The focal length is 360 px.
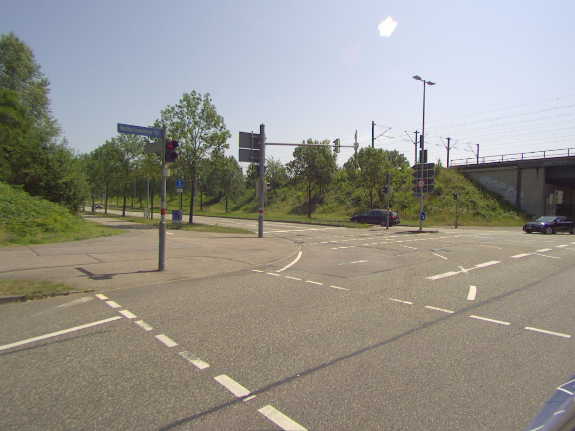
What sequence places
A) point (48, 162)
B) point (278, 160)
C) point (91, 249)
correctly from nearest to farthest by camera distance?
point (91, 249) < point (48, 162) < point (278, 160)

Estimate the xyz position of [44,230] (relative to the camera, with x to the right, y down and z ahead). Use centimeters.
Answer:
(-1120, 67, 1630)

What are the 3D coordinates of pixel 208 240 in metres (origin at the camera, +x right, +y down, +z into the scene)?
(-3.57, 1.08, 16.17)

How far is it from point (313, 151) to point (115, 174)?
25.3 metres

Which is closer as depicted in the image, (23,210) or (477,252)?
(477,252)

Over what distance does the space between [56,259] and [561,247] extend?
1882 cm

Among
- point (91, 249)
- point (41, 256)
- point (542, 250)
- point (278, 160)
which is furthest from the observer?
point (278, 160)

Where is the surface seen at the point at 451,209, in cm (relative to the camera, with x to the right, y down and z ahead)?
(1767, -60, 3869)

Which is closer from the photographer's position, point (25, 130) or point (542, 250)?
point (542, 250)

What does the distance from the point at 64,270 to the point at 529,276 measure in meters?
10.9

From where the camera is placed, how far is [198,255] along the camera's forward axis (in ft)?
37.4

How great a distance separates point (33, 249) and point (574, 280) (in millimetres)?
14273

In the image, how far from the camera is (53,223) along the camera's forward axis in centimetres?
1691

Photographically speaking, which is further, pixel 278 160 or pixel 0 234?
pixel 278 160

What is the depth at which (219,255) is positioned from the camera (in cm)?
1177

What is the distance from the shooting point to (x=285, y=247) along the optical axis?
15206mm

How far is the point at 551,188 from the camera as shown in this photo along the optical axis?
134ft

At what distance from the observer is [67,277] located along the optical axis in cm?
745

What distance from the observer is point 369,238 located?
18883mm

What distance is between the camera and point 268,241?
17.2 metres

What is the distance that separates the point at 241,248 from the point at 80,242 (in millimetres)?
5859

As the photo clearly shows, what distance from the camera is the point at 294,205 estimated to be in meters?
62.1

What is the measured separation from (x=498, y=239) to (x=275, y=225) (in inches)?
644
